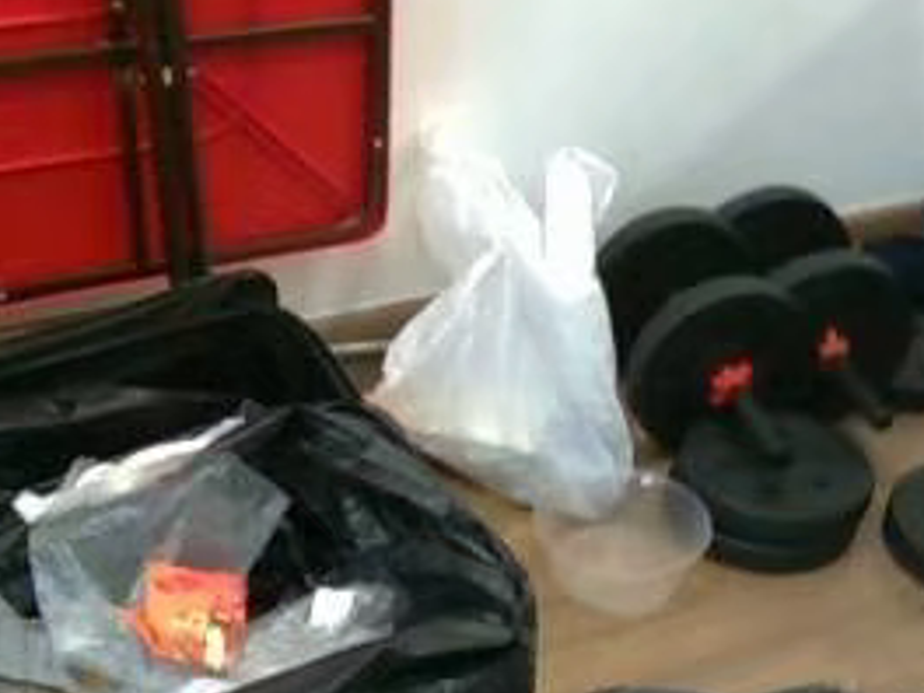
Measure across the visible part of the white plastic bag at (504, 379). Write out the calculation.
Actual size ≈ 28.9 cm
Edge pixels: (496, 489), (518, 192)
Size in the image = √((518 - 496)² + (489 - 192)²) = 298 px
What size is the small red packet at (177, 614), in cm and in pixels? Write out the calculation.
Actual size ≈ 7.6 cm
Edge pixels: (135, 609), (243, 624)
Size in the image = √((243 - 135)² + (624 - 609)²) = 109 px
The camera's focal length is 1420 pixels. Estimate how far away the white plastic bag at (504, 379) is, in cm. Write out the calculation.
Distance from the camera = focal length · actual size / size in the image = 1420 · 28.9 / 298 = 137.7 cm
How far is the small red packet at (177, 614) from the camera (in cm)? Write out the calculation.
Distance from the camera = focal length · actual size / size in the image = 1420 · 7.6 / 109 = 99.0 cm
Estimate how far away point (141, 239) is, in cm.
131.8
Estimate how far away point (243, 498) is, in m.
1.034
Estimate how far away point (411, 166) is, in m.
1.487
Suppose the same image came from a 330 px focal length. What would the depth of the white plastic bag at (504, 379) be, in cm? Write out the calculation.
Distance from the camera = focal length · actual size / size in the image = 330 · 28.9 / 298 = 32.0 cm
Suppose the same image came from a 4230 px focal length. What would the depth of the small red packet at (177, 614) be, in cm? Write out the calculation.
Distance from the camera = focal length · actual size / size in the image = 4230 · 7.6 / 109 = 294.9 cm
